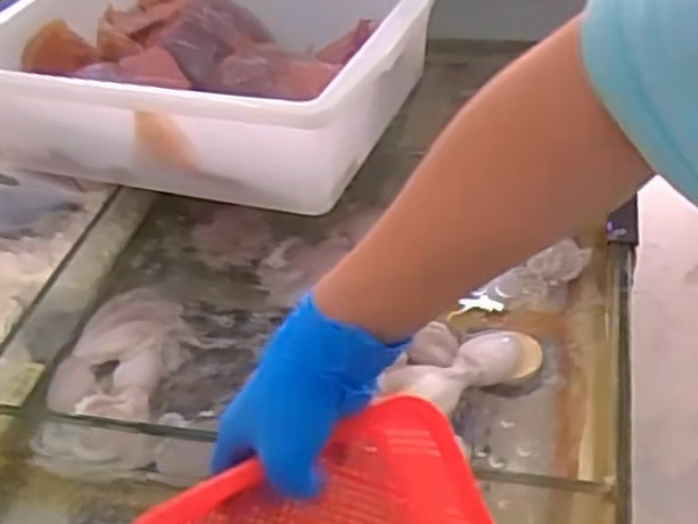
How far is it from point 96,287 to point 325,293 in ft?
1.481

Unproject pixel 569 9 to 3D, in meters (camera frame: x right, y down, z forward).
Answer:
(0.281, -0.321, 1.100)

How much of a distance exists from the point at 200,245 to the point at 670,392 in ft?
3.311

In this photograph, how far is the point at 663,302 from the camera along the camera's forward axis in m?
1.573

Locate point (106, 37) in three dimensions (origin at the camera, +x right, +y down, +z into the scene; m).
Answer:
(-0.251, -0.232, 0.890)

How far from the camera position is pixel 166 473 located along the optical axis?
2.152ft

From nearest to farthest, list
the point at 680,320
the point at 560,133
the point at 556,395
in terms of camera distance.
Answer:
the point at 560,133, the point at 556,395, the point at 680,320

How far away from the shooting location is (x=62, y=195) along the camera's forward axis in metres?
0.863

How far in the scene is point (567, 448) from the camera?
681 mm

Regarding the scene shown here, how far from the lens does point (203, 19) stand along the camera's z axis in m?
0.908

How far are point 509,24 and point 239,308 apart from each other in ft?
1.842

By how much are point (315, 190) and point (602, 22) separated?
0.445m

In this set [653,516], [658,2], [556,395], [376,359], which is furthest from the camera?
[653,516]

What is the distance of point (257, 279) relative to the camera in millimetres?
820

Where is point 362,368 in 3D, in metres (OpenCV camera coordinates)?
(0.007, 0.056, 0.450)

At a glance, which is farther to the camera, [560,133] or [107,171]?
[107,171]

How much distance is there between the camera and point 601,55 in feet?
1.079

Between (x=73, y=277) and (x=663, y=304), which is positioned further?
(x=663, y=304)

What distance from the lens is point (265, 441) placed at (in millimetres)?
452

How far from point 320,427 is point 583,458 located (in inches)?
12.02

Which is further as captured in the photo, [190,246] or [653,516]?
[653,516]

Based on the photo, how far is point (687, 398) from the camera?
1512 millimetres

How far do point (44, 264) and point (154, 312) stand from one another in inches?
4.68
